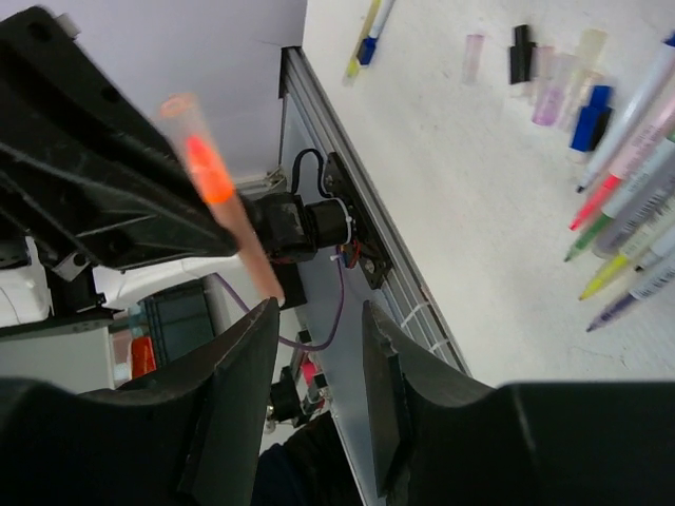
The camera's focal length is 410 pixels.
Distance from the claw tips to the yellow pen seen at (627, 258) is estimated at 0.180 metres.
